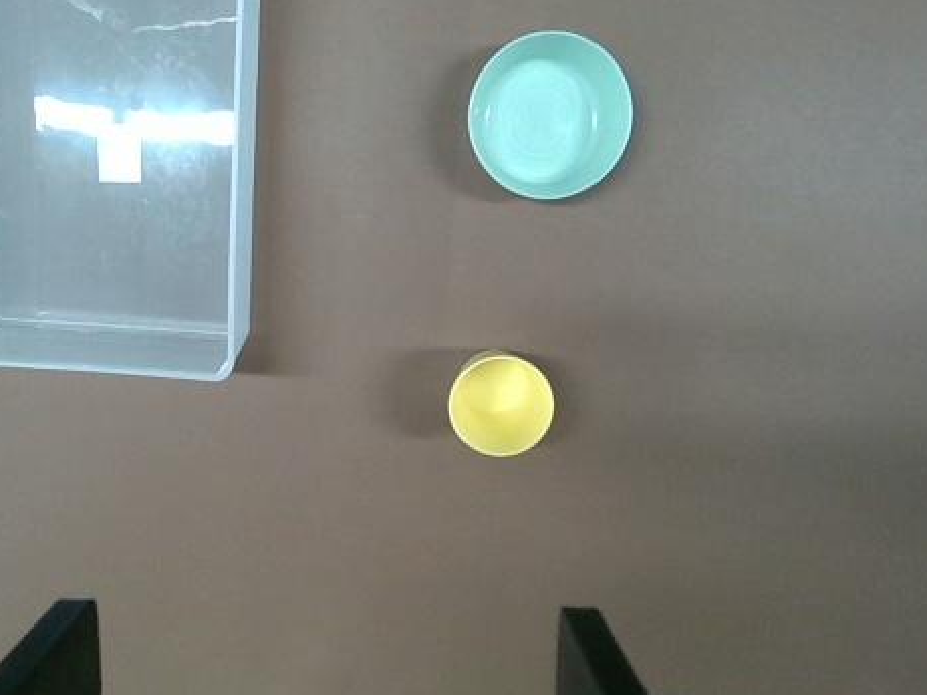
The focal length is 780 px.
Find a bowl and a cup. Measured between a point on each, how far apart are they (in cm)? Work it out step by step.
Bowl: at (549, 109), depth ≈ 60.9 cm
Cup: at (500, 397), depth ≈ 64.2 cm
Gap across the image ≈ 22.9 cm
Depth gap = 64.2 - 60.9 = 3.3 cm
Distance = sqrt(gap across the image^2 + depth gap^2) = sqrt(22.9^2 + 3.3^2) = 23.1 cm
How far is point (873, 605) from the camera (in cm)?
67.7
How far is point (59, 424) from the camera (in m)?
0.672
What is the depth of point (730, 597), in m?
0.681
